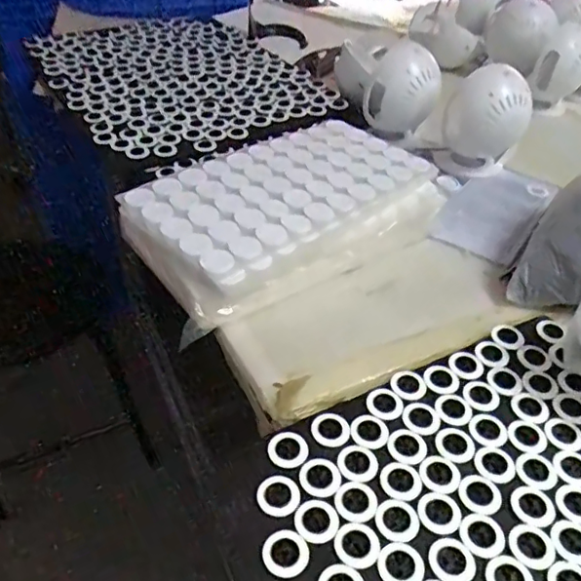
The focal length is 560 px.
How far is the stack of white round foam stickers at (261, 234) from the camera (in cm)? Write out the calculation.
Opposite edges: (160, 279), (424, 159)
Physical size ≈ 30.2 cm
Size in the image = sqrt((424 - 160)^2 + (279 - 159)^2) = 290 px
Distance = focal length * physical size / size in the image = 560 * 30.2 / 290 = 58.3 cm
